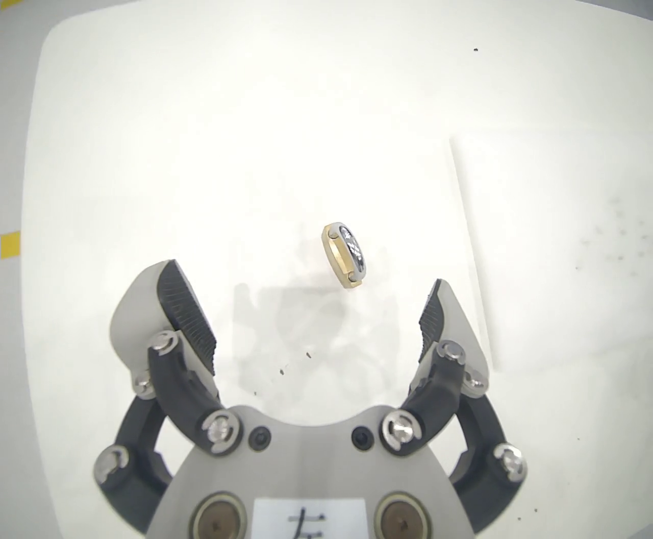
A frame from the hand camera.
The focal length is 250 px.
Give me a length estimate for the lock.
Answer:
4.5 centimetres
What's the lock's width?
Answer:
2.3 centimetres
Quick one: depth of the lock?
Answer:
16.0 centimetres
